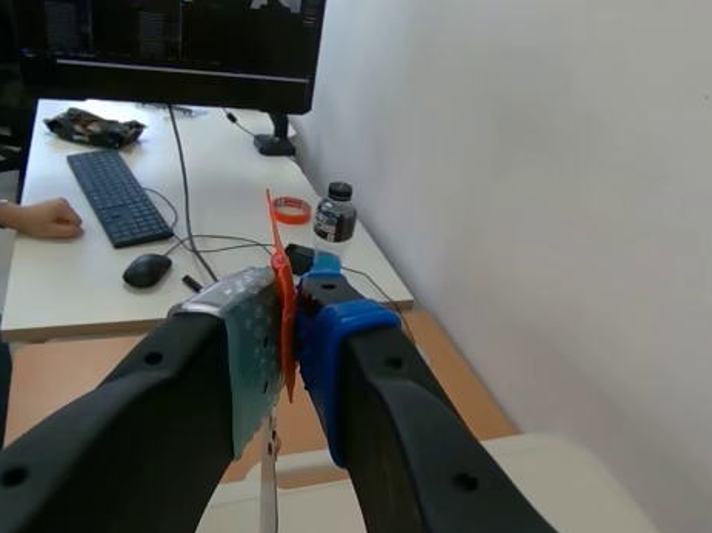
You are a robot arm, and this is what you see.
How much depth separates the surface at (197, 407) from the surface at (59, 205)? No need to be exact.
100cm
depth of the monitor at (163, 5)
No need to be exact.
119cm
How far does the surface at (709, 347) lie from the point of view of this shot? No need to be exact.
62cm
What's the distance to the surface at (551, 106) from the camera position? No need to be exact.
81cm
Which sits closer to the camera, the surface at (672, 392) or the surface at (340, 112), in this frame?
The surface at (672, 392)
What is the distance between the camera and the surface at (71, 300)? No need to be exact.
96cm
How far do you reckon the surface at (672, 392) is from the monitor at (163, 5)? No need to be exact.
111cm
What is the Euclidean distance between the surface at (551, 106) and the surface at (340, 112)? No need to be exact.
76cm
